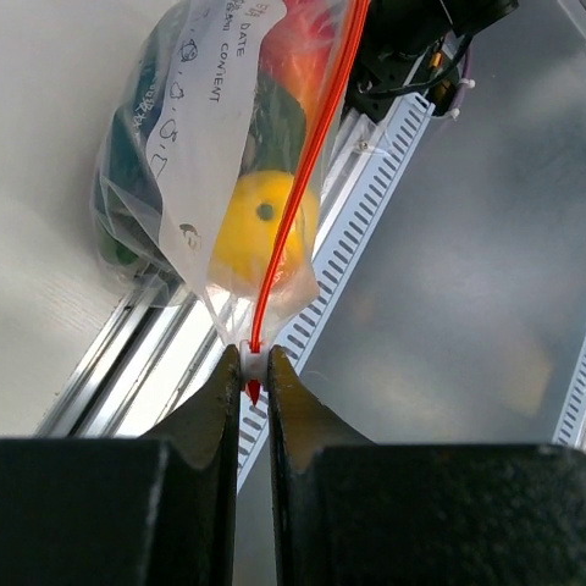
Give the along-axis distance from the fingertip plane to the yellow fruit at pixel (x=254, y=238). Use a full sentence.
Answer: In the pointing direction, the distance still to close between the jaws and the yellow fruit at pixel (x=254, y=238) is 35 mm.
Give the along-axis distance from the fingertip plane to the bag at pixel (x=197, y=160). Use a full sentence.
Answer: In the pointing direction, the distance still to close between the jaws and the bag at pixel (x=197, y=160) is 66 mm.
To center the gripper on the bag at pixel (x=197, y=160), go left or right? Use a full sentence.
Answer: Compared with the jaws, the bag at pixel (x=197, y=160) is off to the left.
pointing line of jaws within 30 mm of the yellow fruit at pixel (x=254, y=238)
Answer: Yes.
